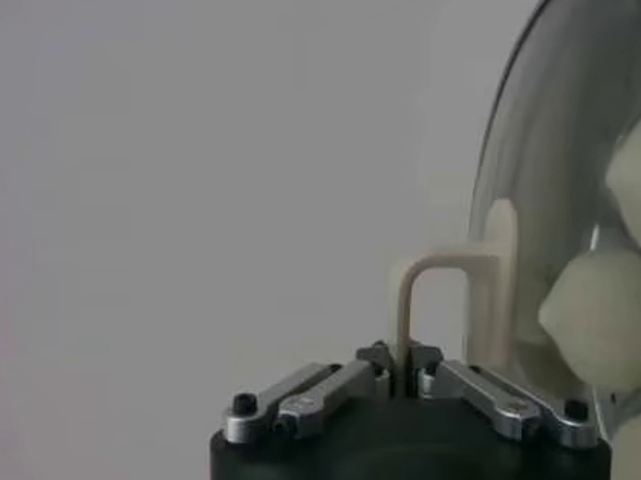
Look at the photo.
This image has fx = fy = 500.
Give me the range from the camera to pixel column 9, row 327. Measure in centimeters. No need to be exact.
52
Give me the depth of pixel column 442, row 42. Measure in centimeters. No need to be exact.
46
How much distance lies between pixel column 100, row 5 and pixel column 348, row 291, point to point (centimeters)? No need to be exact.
35
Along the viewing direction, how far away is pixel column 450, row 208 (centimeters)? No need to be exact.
47
